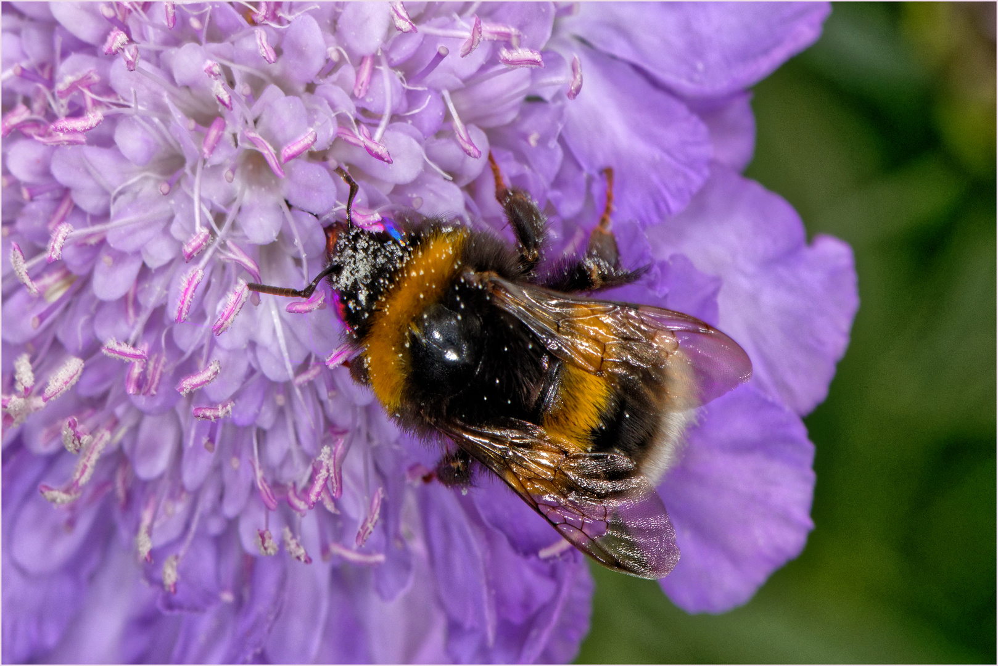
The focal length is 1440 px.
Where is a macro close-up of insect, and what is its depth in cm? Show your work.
Position in the image: (528, 367)
Edges: (332, 227), (668, 466)
Apparent span = √((668 − 332)² + (466 − 227)²) = 412 px
Physical span ≈ 1.7 cm
Depth = focal length × physical span / apparent span = 1440 × 1.7 / 412 = 5.9 cm
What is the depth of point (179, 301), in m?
0.061
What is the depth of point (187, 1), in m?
0.060
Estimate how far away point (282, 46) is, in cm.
6.0
